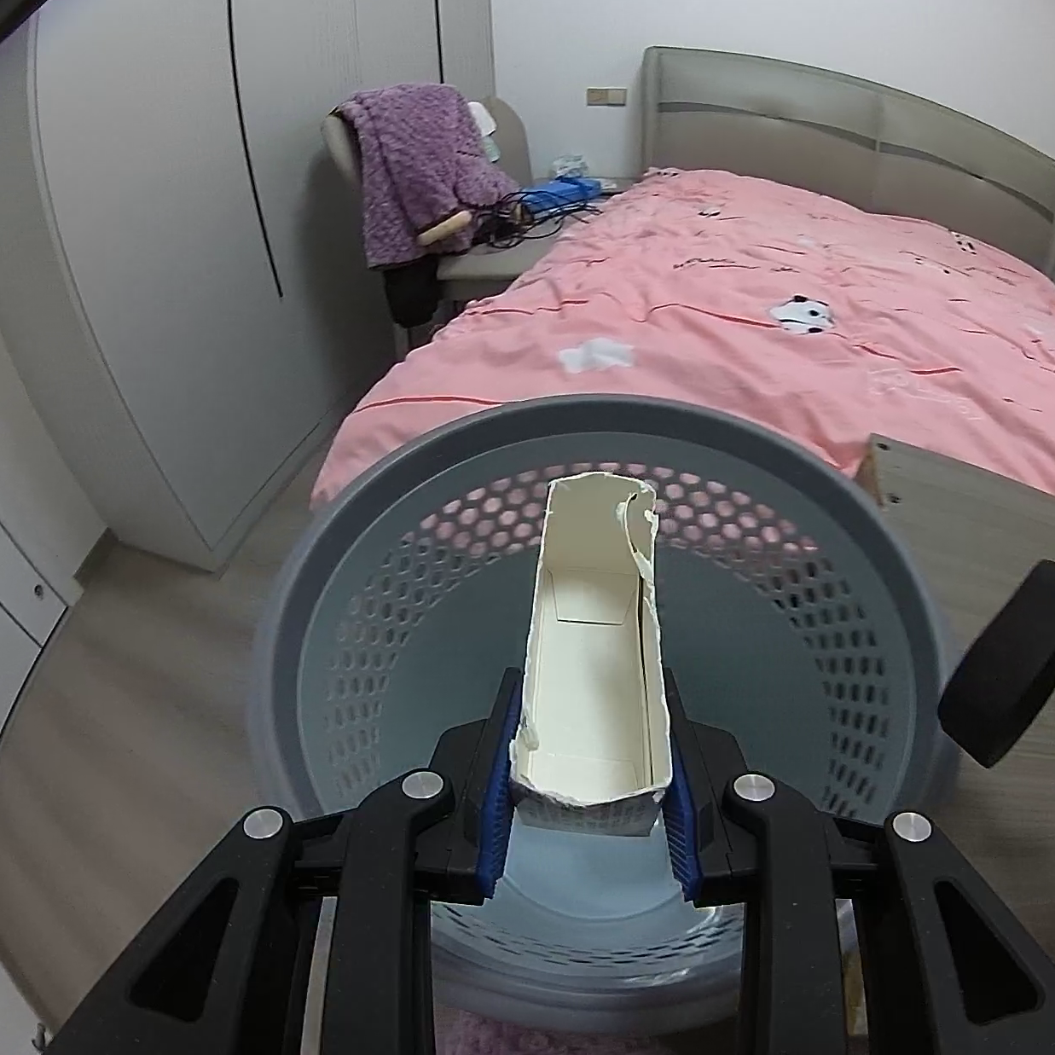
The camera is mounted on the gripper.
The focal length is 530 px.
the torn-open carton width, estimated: 2.7 cm
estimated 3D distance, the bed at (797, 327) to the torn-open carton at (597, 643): 57.9 cm
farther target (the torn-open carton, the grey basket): the grey basket
